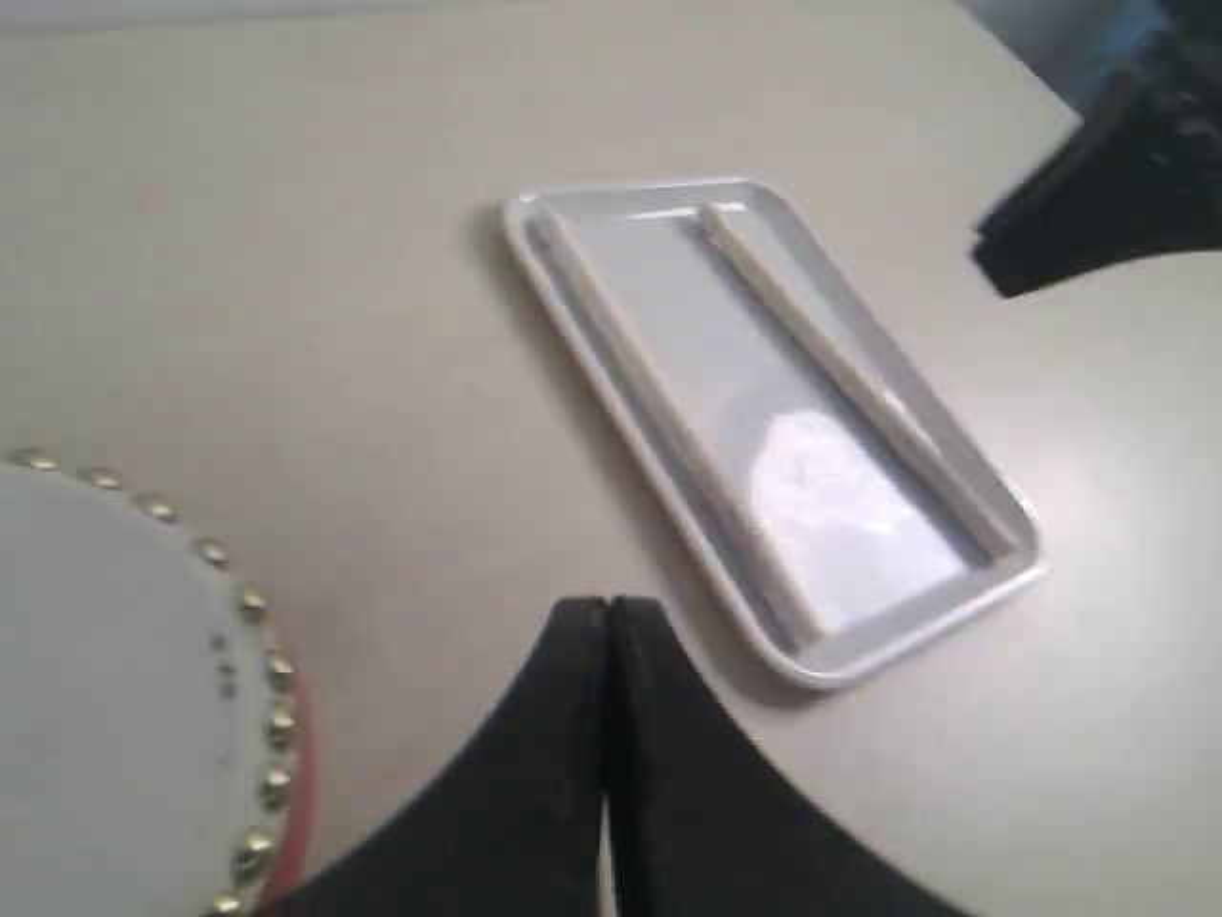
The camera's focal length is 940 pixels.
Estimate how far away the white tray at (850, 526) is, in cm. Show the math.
Physical size ≈ 27.0 cm
Opposite edges: (647, 184), (928, 641)
Size in pixels = sqrt((928 - 647)^2 + (641 - 184)^2) = 536 px
Depth = focal length * physical size / size in pixels = 940 * 27.0 / 536 = 47.4 cm
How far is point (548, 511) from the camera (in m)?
0.371
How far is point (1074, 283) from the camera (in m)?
0.666
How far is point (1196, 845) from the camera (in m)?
0.399
